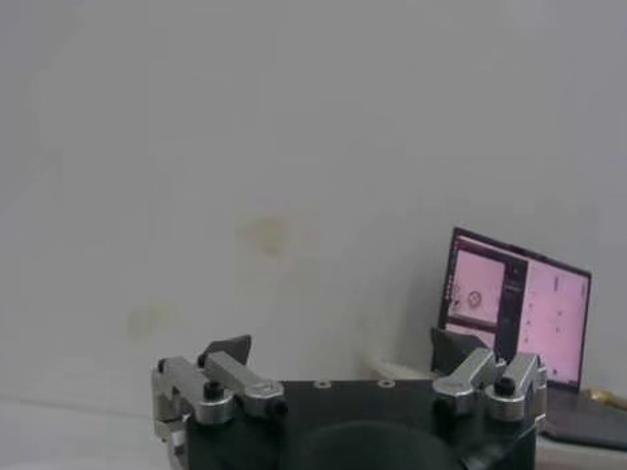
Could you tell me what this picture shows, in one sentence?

A black and silver gripper is seen at the bottom of the view, facing a plain pale wall with faint yellowish stains, with an open laptop off to the right.

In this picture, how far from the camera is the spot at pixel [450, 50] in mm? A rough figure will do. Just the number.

852

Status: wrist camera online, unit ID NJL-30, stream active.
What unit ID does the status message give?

The unit ID is NJL-30.

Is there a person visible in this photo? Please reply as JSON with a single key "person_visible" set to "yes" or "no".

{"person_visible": "no"}

